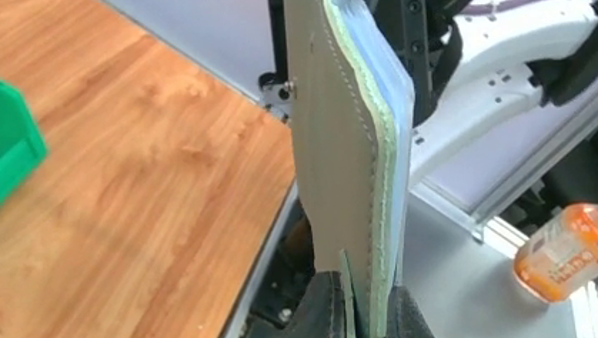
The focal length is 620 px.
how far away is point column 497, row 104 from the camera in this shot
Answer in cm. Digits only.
58
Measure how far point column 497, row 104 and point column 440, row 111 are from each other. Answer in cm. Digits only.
5
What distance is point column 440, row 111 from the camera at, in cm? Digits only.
59
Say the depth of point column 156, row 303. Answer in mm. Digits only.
582
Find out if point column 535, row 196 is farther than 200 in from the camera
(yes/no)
No.
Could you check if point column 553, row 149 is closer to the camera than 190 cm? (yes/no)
Yes.
